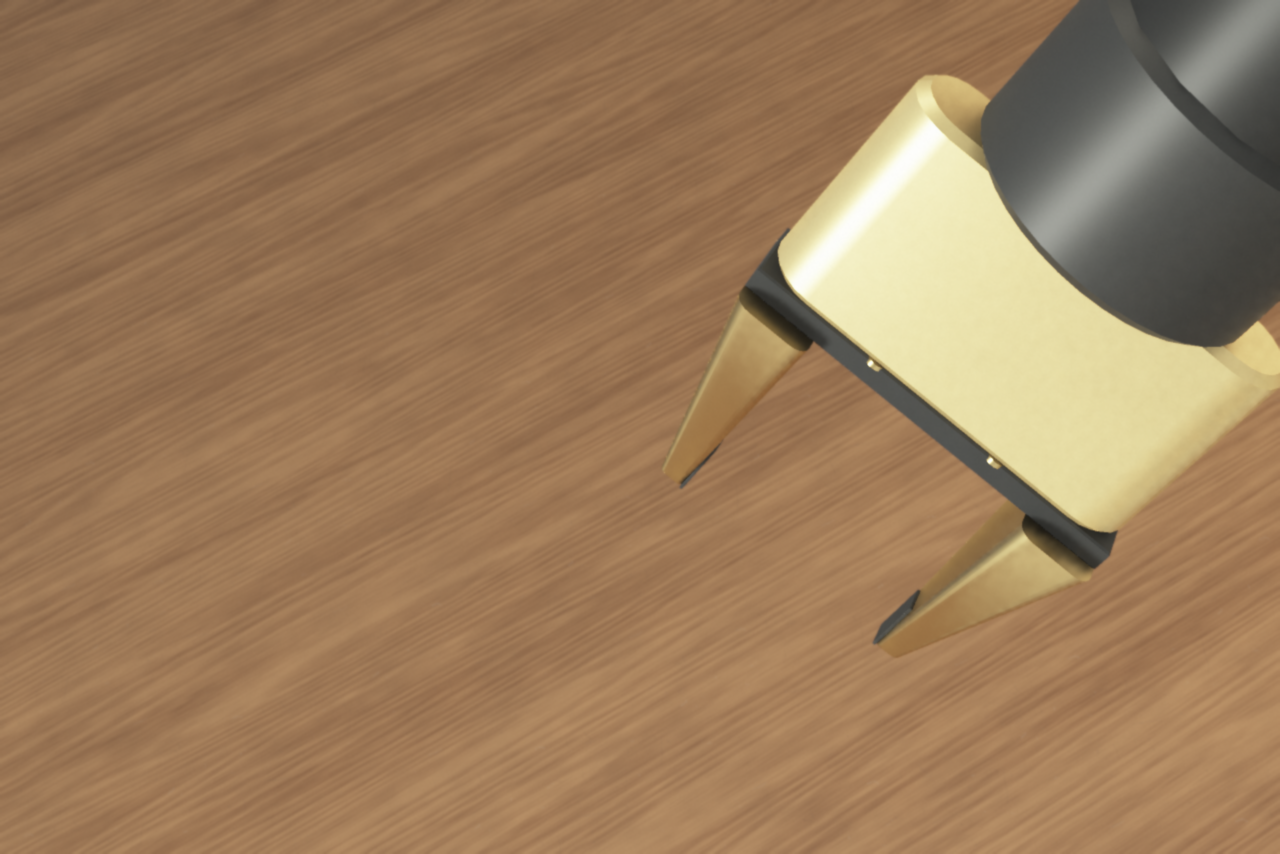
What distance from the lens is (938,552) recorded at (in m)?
1.689

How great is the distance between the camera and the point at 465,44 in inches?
90.88

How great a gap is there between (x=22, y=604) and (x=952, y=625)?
1.473 m

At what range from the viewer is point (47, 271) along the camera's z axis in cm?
216.7

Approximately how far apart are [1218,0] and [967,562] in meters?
0.152

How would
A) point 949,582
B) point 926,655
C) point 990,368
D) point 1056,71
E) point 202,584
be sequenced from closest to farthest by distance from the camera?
point 1056,71 < point 990,368 < point 949,582 < point 926,655 < point 202,584

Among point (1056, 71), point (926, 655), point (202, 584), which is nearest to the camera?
point (1056, 71)

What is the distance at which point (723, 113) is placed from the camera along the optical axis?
213.7 centimetres

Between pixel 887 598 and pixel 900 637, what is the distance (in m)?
1.165

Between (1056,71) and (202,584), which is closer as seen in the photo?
(1056,71)

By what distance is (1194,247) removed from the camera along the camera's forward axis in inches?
16.07

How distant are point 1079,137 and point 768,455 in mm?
1389

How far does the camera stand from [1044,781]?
1524 millimetres

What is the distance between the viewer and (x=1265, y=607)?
159.3 centimetres

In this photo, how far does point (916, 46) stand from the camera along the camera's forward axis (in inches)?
84.79

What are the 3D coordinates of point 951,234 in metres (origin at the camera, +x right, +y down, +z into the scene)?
(0.065, -0.040, 0.449)

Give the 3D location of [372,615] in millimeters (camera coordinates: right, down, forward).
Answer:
(-217, 153, 1757)

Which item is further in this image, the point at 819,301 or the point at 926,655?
the point at 926,655

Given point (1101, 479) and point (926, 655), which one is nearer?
point (1101, 479)

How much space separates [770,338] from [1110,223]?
87 millimetres

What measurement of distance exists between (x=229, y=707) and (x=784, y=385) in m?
0.536

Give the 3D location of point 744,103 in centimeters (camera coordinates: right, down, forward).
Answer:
(10.4, -32.0, 214.2)

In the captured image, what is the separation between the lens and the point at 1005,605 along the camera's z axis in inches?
19.23
